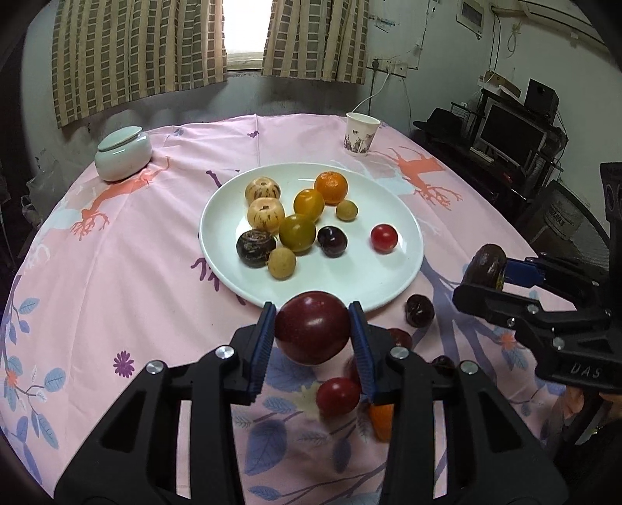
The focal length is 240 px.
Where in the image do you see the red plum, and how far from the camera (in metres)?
[311,326], 0.106 metres

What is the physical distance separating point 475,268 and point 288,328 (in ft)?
0.35

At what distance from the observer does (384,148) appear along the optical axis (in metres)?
0.51

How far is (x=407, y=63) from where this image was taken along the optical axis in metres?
0.94

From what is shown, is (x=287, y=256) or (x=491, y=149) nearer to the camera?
(x=287, y=256)

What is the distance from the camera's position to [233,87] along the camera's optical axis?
2.853 feet

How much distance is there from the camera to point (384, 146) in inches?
20.50

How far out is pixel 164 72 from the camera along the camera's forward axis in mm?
592

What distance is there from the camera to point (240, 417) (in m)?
0.14

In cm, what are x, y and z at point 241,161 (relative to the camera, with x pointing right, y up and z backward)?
(-13.1, 16.0, -41.8)

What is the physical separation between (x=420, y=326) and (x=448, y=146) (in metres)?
1.15

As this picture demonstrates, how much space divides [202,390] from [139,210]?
1.111 ft

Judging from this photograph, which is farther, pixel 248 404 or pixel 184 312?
pixel 184 312

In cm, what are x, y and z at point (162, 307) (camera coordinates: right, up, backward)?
(-14.5, -6.0, -19.6)

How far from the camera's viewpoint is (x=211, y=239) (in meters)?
0.23

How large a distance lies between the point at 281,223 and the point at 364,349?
18.1 centimetres

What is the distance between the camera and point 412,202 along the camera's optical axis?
0.36 metres

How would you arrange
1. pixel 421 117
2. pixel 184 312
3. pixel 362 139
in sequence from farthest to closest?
pixel 421 117 → pixel 362 139 → pixel 184 312
